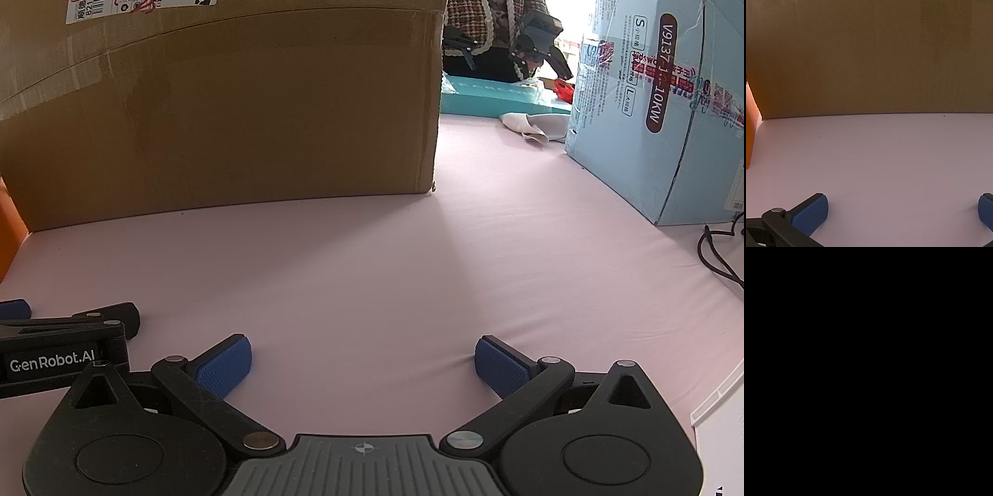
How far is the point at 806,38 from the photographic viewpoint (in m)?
0.20

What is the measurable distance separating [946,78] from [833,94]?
0.12 meters

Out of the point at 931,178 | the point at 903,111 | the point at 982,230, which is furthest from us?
the point at 903,111

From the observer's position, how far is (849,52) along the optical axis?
0.21m

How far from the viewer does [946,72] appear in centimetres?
21.2

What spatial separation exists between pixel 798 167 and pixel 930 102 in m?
0.14

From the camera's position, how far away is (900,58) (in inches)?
8.22

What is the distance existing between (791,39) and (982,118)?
0.21 metres

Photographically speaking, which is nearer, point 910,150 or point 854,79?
point 910,150

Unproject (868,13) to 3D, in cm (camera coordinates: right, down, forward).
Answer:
(-0.4, -9.5, 18.6)

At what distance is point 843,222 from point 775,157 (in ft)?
0.33

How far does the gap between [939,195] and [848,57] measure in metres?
0.14

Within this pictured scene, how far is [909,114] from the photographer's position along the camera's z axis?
9.63 inches

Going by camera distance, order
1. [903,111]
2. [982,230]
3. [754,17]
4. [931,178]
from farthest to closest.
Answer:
[903,111] > [754,17] > [931,178] > [982,230]

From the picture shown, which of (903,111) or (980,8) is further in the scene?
(903,111)

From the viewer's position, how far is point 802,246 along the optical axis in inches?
2.73

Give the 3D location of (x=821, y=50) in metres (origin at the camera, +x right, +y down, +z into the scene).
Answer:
(-0.047, -0.069, 0.210)

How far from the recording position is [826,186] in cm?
17.2

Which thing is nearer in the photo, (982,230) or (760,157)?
(982,230)

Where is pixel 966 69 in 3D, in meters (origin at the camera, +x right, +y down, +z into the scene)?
(0.093, -0.054, 0.207)

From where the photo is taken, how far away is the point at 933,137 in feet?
0.69

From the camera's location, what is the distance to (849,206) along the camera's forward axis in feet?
0.51

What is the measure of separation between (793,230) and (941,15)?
7.50 inches
